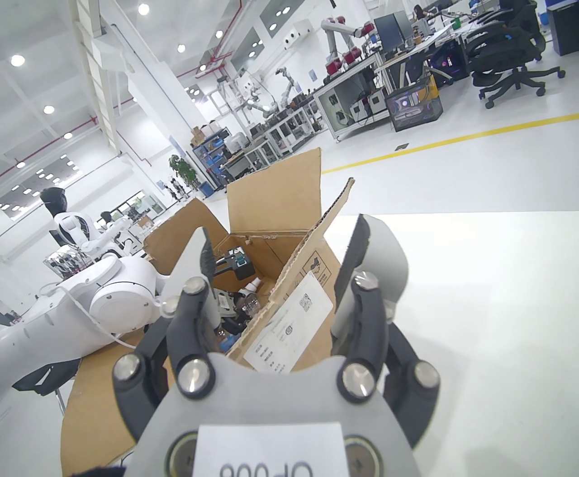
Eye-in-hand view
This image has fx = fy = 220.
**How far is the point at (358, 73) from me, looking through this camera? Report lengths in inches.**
123.2 inches.

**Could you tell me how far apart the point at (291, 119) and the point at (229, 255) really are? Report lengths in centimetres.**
560.3 centimetres.

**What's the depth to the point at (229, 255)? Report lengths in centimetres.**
38.3 centimetres.

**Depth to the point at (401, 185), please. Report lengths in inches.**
65.8 inches.

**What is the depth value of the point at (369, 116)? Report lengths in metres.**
3.040 metres.

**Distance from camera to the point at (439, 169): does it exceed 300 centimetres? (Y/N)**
N.

